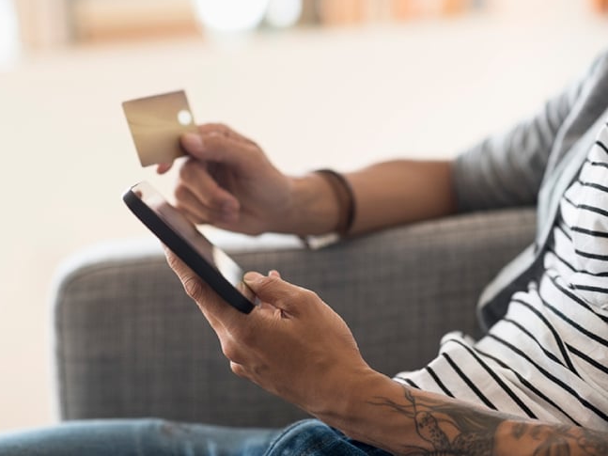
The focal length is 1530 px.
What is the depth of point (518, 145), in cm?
160.5
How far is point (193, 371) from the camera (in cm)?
153.7
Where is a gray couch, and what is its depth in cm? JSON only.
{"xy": [181, 353], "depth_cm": 153.4}
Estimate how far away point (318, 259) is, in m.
1.542
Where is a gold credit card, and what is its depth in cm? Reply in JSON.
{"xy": [159, 126], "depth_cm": 140.1}
